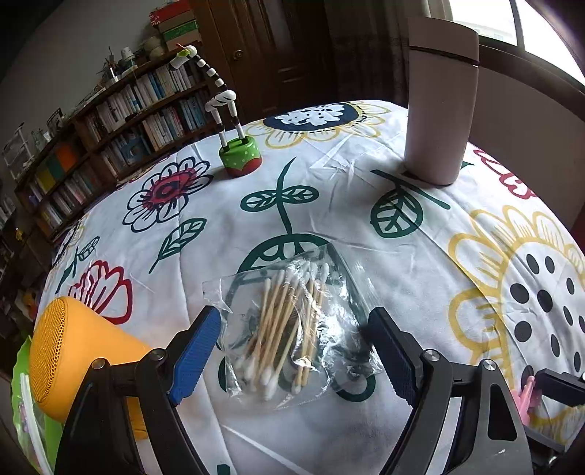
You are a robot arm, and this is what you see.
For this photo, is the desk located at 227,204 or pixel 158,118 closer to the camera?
the desk located at 227,204

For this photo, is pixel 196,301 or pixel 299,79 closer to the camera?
pixel 196,301

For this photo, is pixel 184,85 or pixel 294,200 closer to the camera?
pixel 294,200

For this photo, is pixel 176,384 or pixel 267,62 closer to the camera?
pixel 176,384

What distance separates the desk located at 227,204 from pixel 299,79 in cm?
148.0 cm

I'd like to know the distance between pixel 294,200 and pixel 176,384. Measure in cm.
16.5 cm

